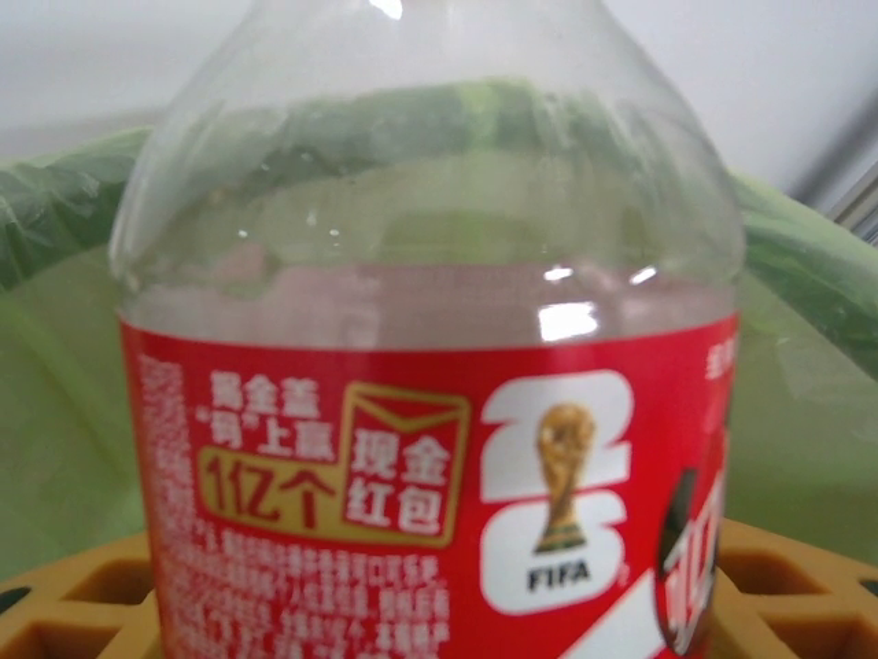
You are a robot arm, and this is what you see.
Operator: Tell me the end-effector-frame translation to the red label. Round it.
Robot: left: 0.01 metres, up: 0.04 metres and back: 0.03 metres
